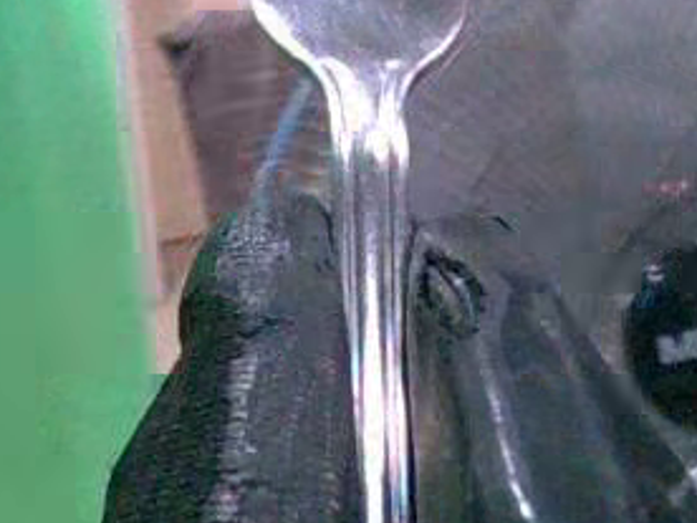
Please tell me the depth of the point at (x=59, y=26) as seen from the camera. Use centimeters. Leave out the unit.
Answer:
36.8
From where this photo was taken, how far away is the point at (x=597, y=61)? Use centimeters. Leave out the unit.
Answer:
51.5
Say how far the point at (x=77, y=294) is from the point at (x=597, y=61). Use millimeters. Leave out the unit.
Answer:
280
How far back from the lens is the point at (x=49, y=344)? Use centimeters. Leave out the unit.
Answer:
40.5
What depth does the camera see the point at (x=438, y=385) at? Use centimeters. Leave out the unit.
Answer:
7.1
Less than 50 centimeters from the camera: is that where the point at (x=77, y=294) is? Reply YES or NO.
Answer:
YES
